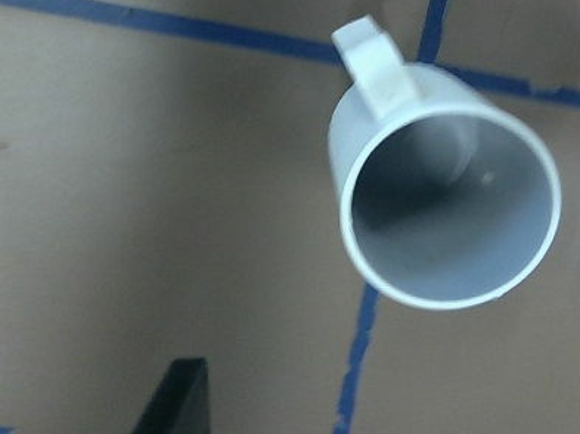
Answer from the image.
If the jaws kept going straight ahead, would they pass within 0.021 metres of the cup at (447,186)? no
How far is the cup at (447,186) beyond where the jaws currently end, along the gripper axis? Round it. 23 centimetres
